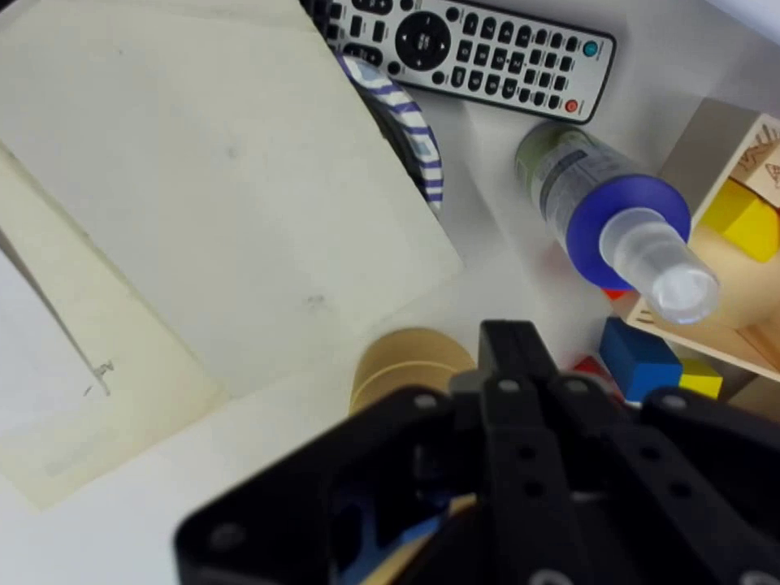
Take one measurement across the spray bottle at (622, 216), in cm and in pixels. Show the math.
True size ≈ 5.3 cm
Edges: (584, 278), (648, 175)
Size in the image = √((648 - 584)² + (278 - 175)²) = 121 px
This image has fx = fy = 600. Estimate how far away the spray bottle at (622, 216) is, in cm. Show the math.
Depth = focal length · true size / size in the image = 600 · 5.3 / 121 = 26.3 cm
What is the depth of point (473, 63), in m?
0.332
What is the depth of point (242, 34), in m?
0.307
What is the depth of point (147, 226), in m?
0.337
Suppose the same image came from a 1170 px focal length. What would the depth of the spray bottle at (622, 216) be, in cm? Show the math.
Depth = focal length · true size / size in the image = 1170 · 5.3 / 121 = 51.2 cm
